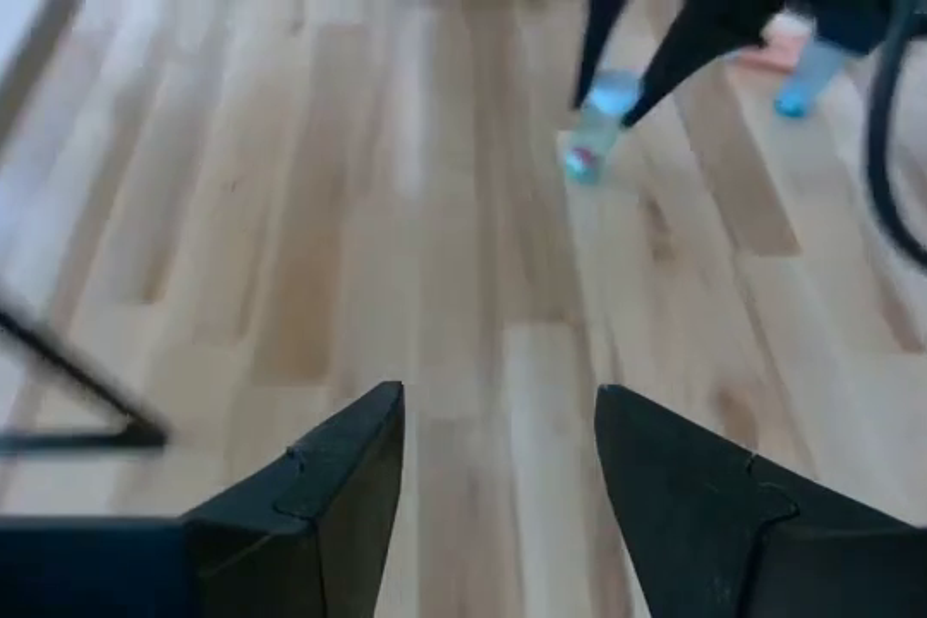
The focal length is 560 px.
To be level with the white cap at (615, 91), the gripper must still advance 22 centimeters.
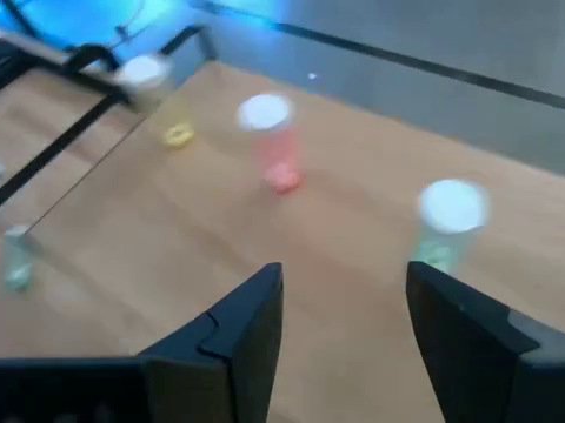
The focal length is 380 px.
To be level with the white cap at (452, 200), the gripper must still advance 6 centimeters.
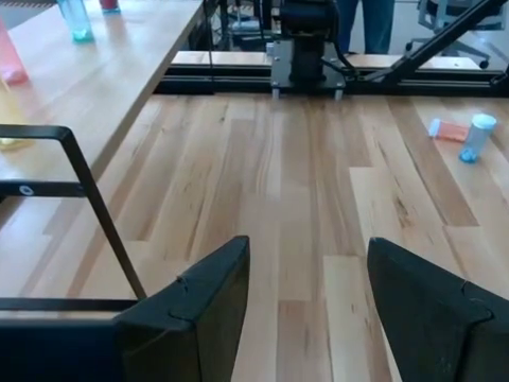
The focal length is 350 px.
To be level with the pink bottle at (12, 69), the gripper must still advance 20 centimeters.
